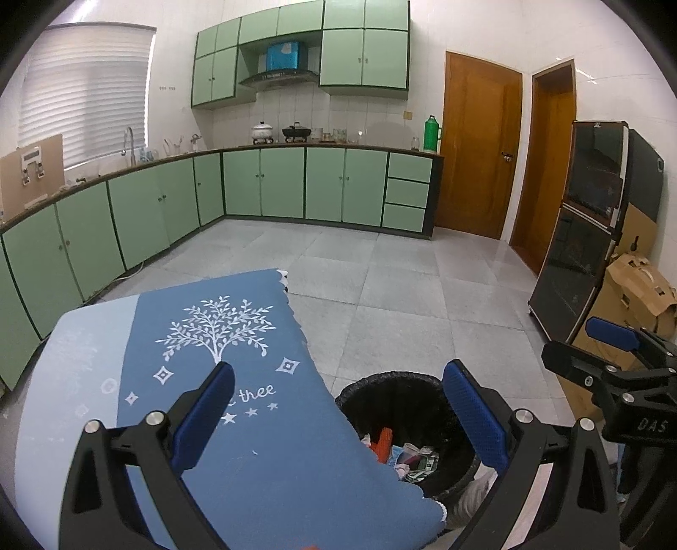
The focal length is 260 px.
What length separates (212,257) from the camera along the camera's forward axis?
1754 mm

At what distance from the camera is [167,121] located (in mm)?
1805

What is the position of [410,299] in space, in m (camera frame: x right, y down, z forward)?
(0.395, 0.067, 1.387)

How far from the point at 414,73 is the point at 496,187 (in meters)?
1.471

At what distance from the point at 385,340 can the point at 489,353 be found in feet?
1.663

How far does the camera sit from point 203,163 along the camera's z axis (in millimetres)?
1983

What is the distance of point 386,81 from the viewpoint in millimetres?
1644

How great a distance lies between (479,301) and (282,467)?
1497 millimetres

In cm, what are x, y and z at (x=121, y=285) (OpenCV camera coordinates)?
(-152.8, -1.6, 135.0)

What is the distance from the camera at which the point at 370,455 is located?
0.243 metres

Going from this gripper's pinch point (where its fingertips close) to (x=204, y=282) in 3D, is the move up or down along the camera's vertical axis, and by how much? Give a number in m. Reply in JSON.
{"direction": "up", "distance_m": 0.045}

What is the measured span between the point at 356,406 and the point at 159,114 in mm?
2907

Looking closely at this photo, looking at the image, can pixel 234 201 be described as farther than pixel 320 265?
Yes

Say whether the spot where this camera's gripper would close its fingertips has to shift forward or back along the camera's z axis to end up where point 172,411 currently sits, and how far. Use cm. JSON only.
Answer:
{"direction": "back", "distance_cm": 6.4}

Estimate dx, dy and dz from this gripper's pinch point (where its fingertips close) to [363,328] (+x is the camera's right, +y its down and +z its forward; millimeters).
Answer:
(113, 153, 1044)

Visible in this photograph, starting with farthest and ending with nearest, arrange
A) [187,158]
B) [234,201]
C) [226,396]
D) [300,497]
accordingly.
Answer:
[234,201]
[187,158]
[300,497]
[226,396]

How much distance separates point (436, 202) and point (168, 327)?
7.026 feet

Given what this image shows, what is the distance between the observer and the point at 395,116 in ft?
7.016

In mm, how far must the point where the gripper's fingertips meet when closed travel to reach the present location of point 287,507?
185

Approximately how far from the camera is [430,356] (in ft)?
3.374

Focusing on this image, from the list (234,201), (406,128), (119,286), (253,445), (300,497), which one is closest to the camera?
(300,497)

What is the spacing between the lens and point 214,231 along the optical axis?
2.217m

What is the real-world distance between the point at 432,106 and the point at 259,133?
5.776 ft

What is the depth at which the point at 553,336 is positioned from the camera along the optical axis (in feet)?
3.218

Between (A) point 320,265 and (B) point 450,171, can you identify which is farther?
(B) point 450,171

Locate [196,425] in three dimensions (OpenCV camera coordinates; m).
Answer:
(-0.048, 0.047, 0.069)
